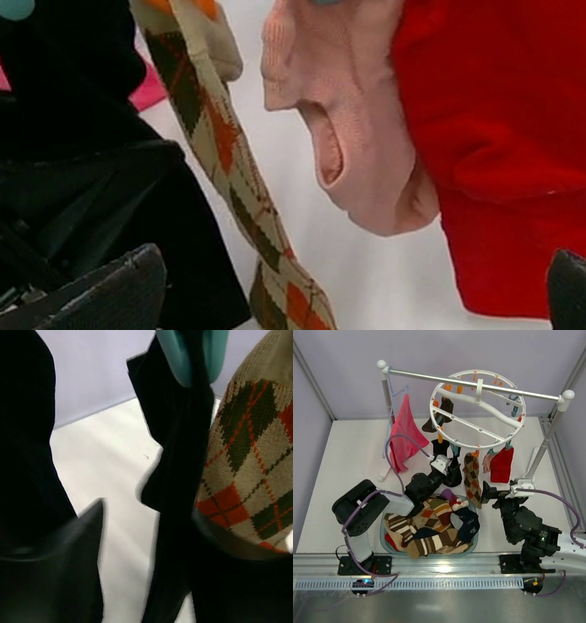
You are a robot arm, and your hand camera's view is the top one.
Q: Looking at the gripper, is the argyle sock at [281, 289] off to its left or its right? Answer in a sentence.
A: Relative to the gripper, the argyle sock at [281, 289] is on the left.
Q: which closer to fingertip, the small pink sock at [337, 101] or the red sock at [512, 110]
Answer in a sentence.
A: Between the red sock at [512, 110] and the small pink sock at [337, 101], the end-of-arm tool is nearest to the small pink sock.
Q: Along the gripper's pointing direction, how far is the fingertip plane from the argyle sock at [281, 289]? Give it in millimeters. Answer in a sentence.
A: Along the tool axis, the argyle sock at [281, 289] sits beyond the tool tip by 84 mm.
